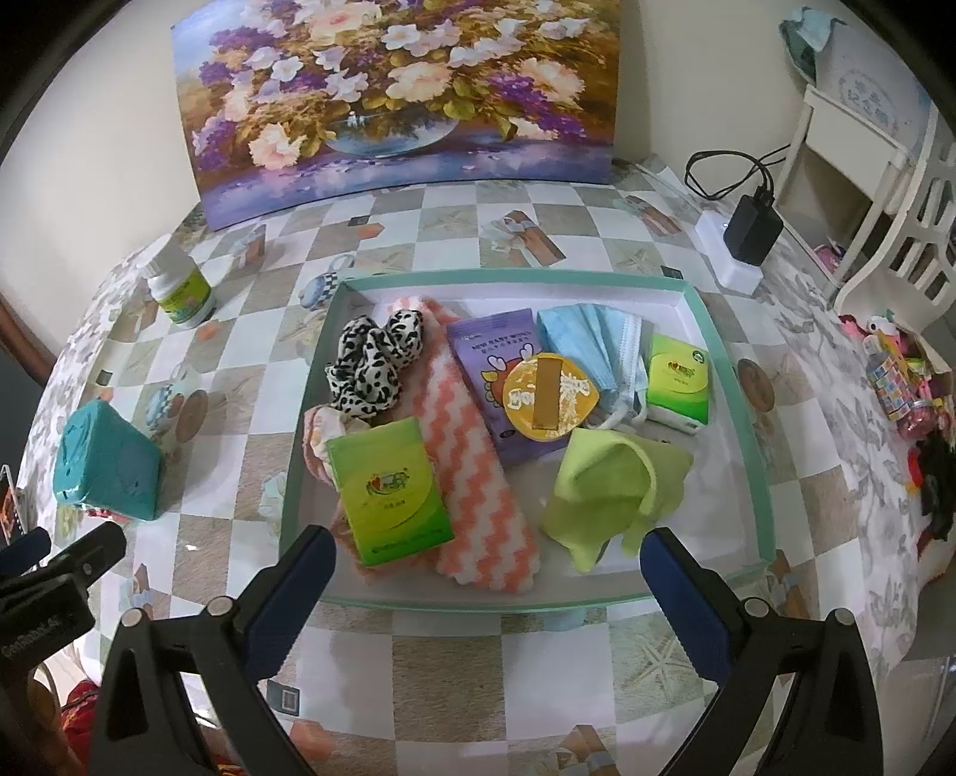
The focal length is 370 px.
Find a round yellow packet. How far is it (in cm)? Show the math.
Location: (549, 397)
Opposite edges: (512, 423), (580, 369)
Size in pixels = sqrt((580 - 512)^2 + (423 - 369)^2) = 87 px
True size: about 5.0 cm
Distance from the camera = focal length * true size / size in pixels = 370 * 5.0 / 87 = 21.3 cm
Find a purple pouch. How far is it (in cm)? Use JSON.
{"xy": [489, 346], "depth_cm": 23.6}
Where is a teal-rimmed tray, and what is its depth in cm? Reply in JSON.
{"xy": [722, 518], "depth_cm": 20.5}
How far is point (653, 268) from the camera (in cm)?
31.7
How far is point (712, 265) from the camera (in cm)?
33.0
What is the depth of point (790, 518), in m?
0.203
